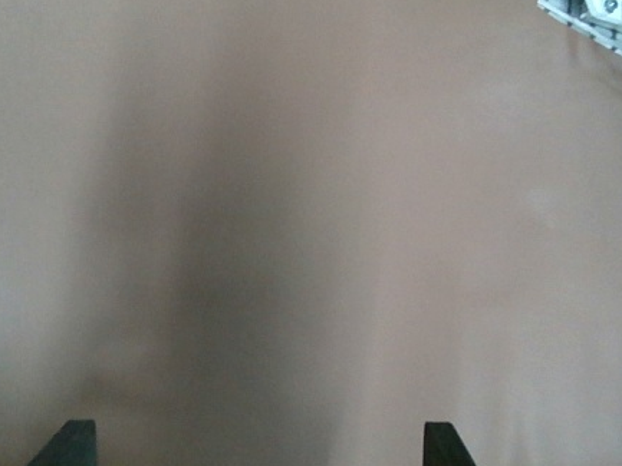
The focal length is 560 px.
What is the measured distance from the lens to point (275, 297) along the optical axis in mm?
445

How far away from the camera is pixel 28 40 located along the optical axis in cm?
37.0

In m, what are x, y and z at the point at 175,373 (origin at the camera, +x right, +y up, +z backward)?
(-0.098, -0.102, -0.403)

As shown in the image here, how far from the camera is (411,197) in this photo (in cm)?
51.8

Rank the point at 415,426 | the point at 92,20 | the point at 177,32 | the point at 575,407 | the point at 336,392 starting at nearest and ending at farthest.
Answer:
the point at 92,20
the point at 177,32
the point at 336,392
the point at 415,426
the point at 575,407

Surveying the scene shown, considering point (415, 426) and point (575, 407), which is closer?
point (415, 426)

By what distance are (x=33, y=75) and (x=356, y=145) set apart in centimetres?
26.1

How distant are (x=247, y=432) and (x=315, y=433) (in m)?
0.059

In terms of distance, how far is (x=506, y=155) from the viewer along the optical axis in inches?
22.83

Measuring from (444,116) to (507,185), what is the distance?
10.3cm

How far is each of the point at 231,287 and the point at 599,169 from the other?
1.538ft

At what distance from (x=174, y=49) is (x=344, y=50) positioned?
0.503ft

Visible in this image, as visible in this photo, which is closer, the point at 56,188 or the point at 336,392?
the point at 56,188

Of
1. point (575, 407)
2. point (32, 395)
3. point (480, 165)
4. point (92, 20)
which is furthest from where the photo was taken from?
point (575, 407)

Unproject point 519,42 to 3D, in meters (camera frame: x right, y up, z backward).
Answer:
(0.225, 0.206, -0.601)

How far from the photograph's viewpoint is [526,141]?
595mm

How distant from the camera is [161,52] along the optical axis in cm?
41.4

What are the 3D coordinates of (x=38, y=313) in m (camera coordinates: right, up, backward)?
(-0.181, -0.053, -0.363)

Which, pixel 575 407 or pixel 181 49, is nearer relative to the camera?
pixel 181 49

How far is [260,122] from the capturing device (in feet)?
1.473

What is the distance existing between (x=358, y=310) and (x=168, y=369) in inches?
6.60

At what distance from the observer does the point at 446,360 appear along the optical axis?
522 mm

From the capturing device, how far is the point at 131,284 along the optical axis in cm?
39.3
